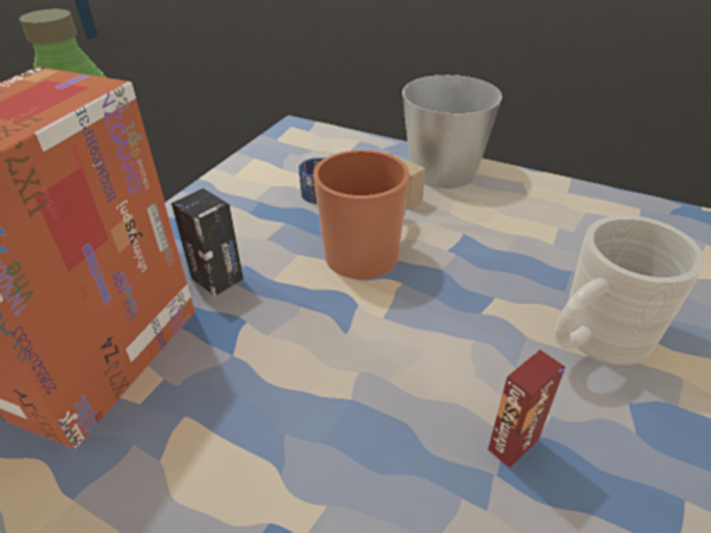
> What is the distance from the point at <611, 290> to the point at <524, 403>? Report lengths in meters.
0.11
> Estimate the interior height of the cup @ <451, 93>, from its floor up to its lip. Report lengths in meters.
0.08
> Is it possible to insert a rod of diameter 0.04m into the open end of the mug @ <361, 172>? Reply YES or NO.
YES
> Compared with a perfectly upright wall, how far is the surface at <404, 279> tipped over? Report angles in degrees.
90
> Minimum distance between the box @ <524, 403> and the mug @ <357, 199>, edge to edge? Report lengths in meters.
0.16
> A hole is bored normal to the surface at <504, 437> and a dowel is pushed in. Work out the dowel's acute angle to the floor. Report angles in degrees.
0
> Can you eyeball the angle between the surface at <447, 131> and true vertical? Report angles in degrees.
9
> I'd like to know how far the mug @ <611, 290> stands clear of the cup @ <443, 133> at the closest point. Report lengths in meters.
0.17
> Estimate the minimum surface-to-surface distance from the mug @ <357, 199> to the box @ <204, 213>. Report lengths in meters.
0.07
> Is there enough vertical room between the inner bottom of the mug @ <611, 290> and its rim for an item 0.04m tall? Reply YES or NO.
YES
